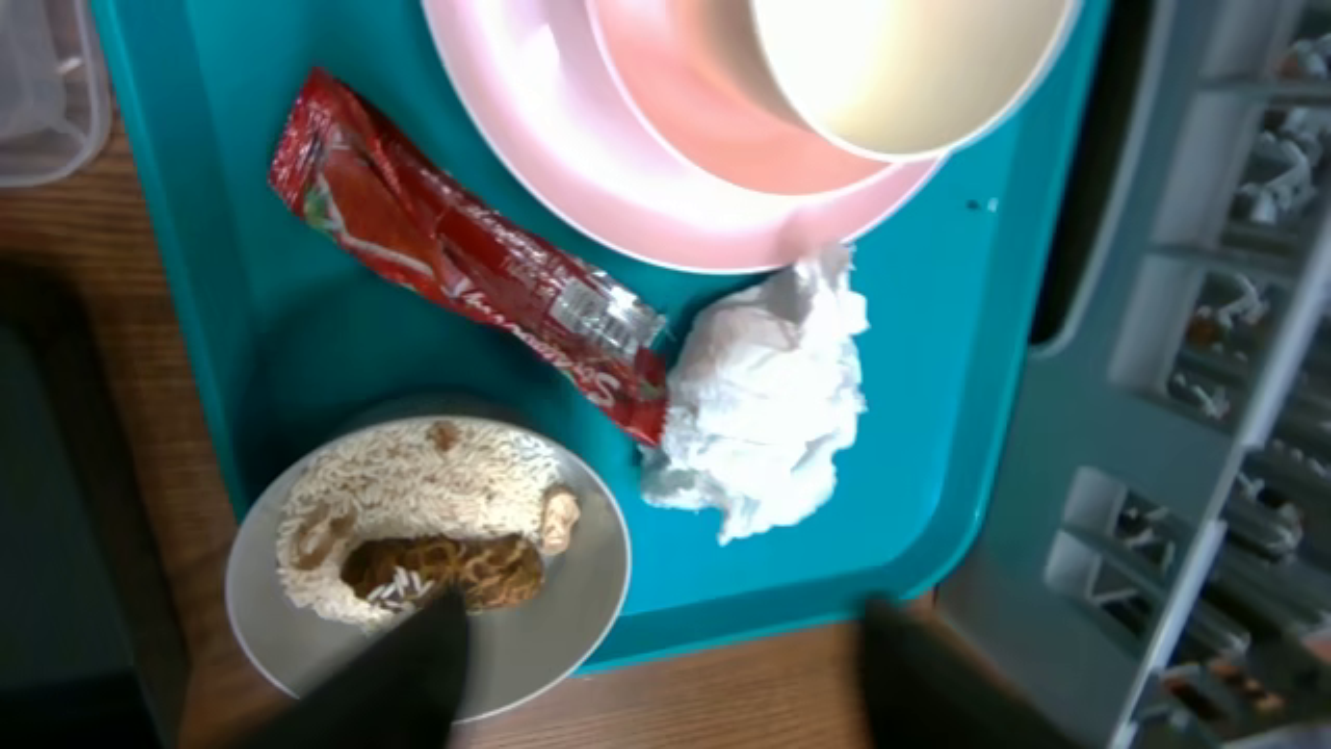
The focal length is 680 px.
> If you pull the red white-printed wrapper toward the centre of the photo, on which side of it are you, left or right?
right
> Picture this frame reflected across its vertical center line. On which side of the white tissue, left or right, does the red white-printed wrapper land?
right
